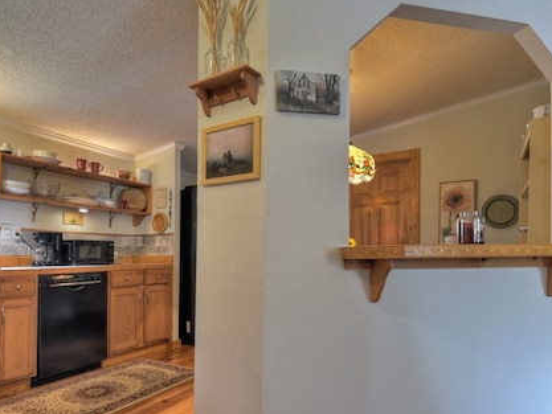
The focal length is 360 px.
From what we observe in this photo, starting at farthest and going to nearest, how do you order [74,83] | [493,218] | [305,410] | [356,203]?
[356,203]
[493,218]
[74,83]
[305,410]

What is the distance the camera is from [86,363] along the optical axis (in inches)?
115

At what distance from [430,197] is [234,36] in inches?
102

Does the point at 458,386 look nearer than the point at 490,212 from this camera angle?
Yes

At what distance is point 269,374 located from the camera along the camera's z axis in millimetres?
1346

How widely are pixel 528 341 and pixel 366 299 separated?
793mm

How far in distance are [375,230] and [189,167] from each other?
261cm

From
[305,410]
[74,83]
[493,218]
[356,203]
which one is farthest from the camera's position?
[356,203]

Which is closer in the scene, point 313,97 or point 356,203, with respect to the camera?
point 313,97

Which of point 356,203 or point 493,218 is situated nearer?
point 493,218

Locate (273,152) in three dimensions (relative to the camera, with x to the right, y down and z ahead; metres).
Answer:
(-0.02, -0.20, 1.42)

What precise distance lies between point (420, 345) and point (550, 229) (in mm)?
911

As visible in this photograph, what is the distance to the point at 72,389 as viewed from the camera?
2.48 m

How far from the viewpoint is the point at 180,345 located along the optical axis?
3.87 metres

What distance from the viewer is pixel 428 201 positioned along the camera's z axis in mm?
3512

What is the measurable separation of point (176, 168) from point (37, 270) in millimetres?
1841

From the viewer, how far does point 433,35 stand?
7.52ft

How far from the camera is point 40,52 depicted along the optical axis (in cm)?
218

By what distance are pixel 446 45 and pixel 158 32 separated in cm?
172

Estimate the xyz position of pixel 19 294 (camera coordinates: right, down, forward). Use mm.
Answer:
(-1911, 650, 2523)

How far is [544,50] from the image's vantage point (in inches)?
71.0

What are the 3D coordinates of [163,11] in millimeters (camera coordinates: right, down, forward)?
(-583, -990, 1913)

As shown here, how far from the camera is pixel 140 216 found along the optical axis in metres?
4.18
